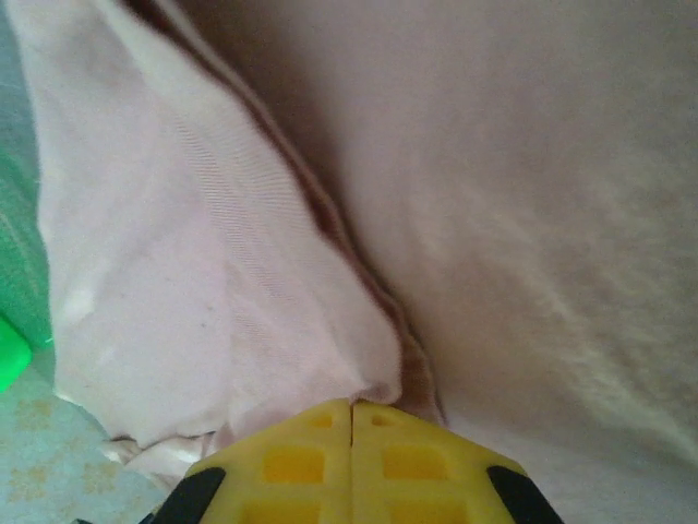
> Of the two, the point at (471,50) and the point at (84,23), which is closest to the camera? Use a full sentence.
Of the point at (471,50) and the point at (84,23), the lower depth value goes to the point at (471,50).
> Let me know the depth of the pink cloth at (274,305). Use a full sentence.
Looking through the camera, the pink cloth at (274,305) is about 123mm away.
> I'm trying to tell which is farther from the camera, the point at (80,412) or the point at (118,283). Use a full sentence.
Measured from the camera, the farther of the point at (80,412) and the point at (118,283) is the point at (80,412).
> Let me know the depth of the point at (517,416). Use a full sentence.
Along the camera's viewing axis, the point at (517,416) is 114mm out.
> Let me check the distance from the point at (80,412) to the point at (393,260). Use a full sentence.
The vector from the point at (80,412) to the point at (393,260) has a length of 771mm.
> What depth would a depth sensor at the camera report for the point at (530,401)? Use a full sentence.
The point at (530,401) has a depth from the camera of 108mm.
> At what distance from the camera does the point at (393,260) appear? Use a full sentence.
The estimated depth of the point at (393,260) from the camera is 104mm.
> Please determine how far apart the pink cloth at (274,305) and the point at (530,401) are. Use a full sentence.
The actual distance between the pink cloth at (274,305) and the point at (530,401) is close to 73mm.
